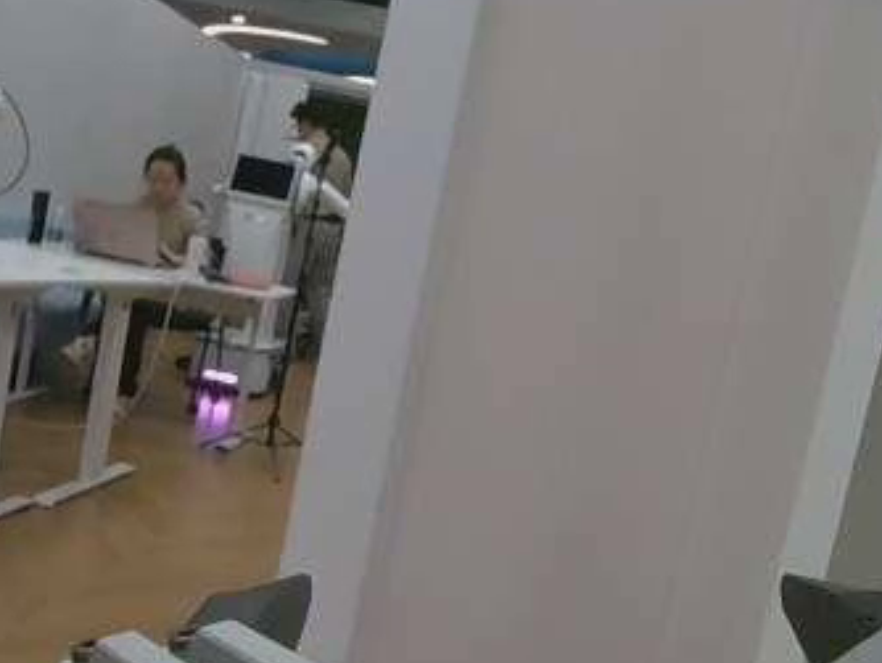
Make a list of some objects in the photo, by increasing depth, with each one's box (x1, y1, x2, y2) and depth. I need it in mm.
laptop: [74, 201, 161, 267], 4100 mm
white plastic bottle: [45, 203, 74, 251], 4261 mm
black tripod: [217, 137, 338, 481], 4482 mm

